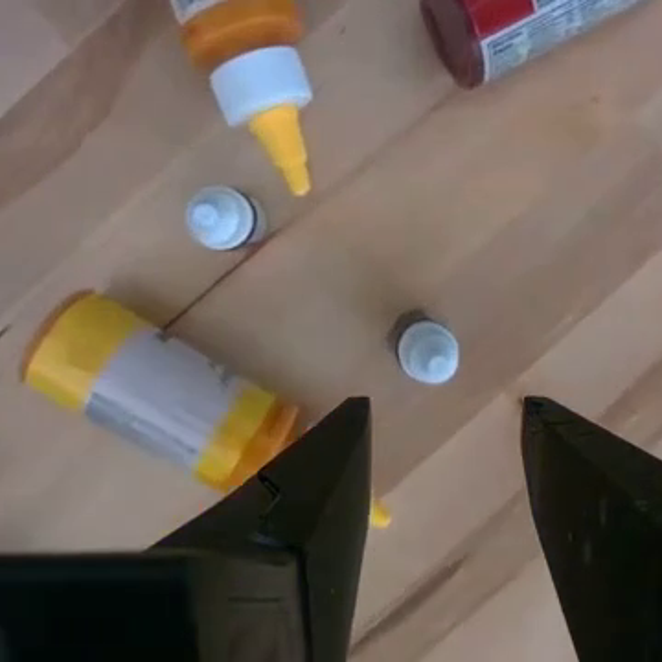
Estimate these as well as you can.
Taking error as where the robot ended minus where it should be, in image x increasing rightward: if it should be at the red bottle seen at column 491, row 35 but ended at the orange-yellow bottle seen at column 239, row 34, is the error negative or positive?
negative

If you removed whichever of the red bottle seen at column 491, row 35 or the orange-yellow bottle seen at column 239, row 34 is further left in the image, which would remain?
the red bottle

